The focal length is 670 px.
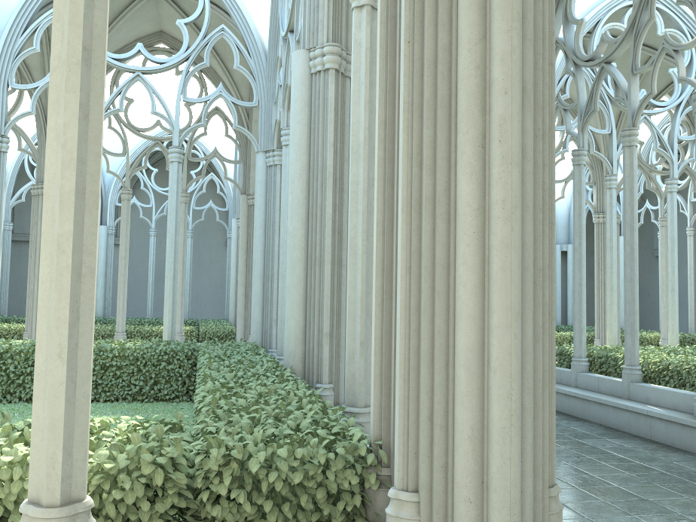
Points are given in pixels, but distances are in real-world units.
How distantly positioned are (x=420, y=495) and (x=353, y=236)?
2.58 metres

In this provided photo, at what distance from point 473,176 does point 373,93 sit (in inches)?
103

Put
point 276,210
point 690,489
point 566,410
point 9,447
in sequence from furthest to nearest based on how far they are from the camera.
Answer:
point 276,210, point 566,410, point 690,489, point 9,447

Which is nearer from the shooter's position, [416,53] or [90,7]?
[90,7]

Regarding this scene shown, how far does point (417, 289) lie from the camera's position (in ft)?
9.07

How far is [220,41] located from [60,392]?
13.3 m

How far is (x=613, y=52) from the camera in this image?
9.83 metres

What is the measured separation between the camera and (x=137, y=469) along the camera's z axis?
9.60 feet

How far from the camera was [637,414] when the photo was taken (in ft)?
27.6

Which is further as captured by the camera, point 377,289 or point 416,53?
point 377,289

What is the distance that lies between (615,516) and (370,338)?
228cm

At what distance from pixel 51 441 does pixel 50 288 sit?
21.9 inches

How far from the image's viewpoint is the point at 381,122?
3.24 m

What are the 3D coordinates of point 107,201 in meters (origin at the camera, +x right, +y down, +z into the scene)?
(-8.44, -2.09, 23.22)

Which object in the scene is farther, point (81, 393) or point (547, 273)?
point (547, 273)

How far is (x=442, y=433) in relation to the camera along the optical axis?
2.68 m

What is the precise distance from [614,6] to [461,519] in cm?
1254

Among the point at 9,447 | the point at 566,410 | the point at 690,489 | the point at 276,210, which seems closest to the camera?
the point at 9,447

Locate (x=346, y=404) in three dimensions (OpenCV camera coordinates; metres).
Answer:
(-0.01, 1.06, 4.92)

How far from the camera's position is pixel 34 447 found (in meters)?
2.44

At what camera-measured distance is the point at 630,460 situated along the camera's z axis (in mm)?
6998

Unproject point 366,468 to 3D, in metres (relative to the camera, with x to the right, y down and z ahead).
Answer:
(0.09, 0.97, 3.13)

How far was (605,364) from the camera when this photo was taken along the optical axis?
33.8ft
